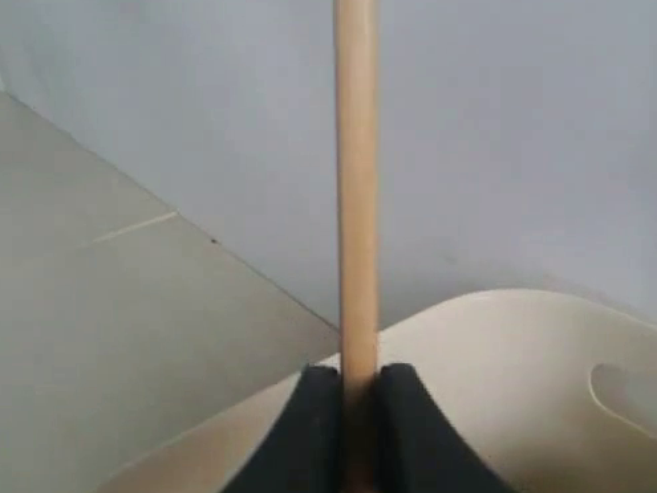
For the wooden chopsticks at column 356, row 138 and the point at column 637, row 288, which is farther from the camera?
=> The point at column 637, row 288.
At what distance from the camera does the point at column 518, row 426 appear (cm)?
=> 32.6 centimeters.
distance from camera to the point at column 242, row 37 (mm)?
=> 515 millimeters.
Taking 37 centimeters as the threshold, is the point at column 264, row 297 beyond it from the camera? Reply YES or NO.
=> YES.
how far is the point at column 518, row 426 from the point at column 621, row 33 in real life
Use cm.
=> 18.9 centimeters.
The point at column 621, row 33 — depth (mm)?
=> 246 millimeters.
